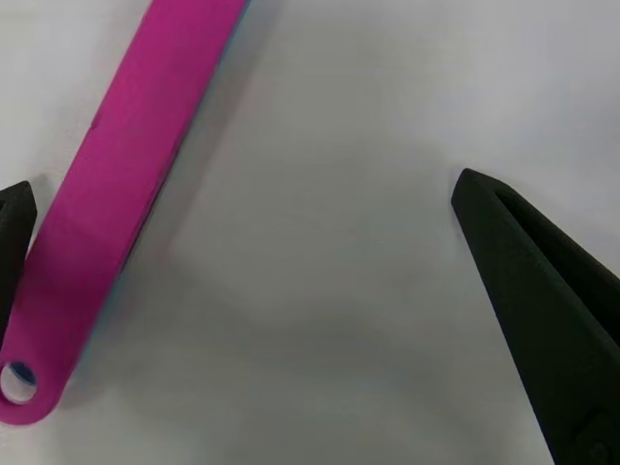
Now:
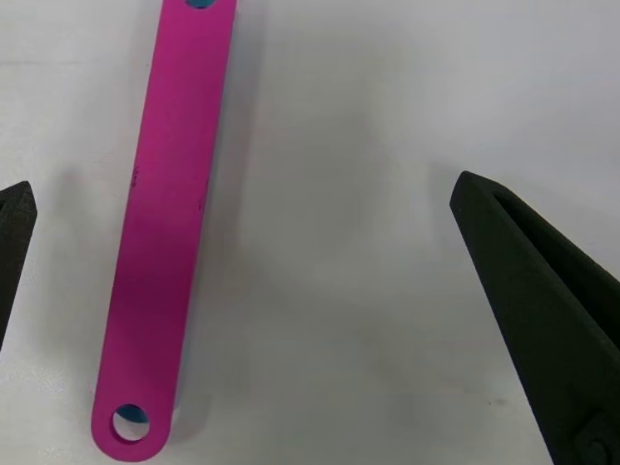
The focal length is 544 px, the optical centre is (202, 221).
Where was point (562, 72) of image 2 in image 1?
[619, 34]
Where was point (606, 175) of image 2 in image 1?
out of view
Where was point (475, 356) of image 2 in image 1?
hidden
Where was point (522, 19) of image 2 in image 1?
out of view
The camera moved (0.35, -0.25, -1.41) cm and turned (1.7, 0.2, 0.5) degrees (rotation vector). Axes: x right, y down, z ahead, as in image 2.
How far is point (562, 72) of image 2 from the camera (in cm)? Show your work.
Match in image 1: (619, 34)
Lens distortion: too large to triangulate
Estimated depth ≈ 15.3 cm
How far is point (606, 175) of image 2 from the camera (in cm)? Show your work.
Match in image 1: out of view, so can't triangulate
Estimated depth ≈ 14.9 cm
